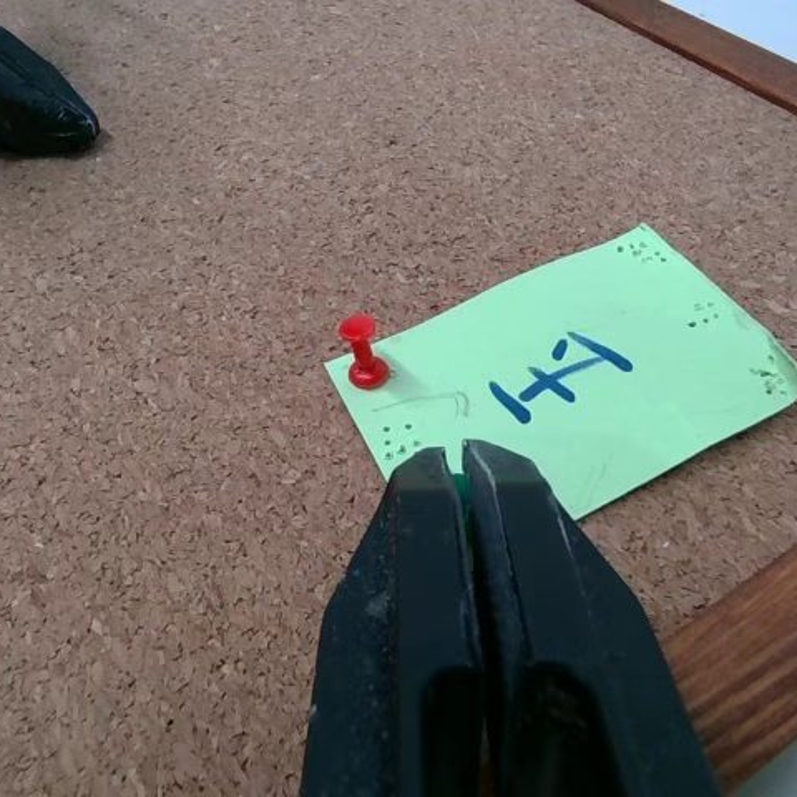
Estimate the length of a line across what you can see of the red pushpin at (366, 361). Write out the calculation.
True size ≈ 1.4 cm
Opposite edges: (356, 314), (372, 387)
Size in the image = √((372 - 356)² + (387 - 314)²) = 75 px
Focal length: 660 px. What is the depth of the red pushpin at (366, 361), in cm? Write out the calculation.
Distance from the camera = focal length × true size / size in the image = 660 × 1.4 / 75 = 12.3 cm
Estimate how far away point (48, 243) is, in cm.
15.4
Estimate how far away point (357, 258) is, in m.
0.146
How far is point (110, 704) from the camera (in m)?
0.093
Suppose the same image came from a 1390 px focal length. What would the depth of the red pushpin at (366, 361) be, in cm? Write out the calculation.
Distance from the camera = focal length × true size / size in the image = 1390 × 1.4 / 75 = 25.9 cm
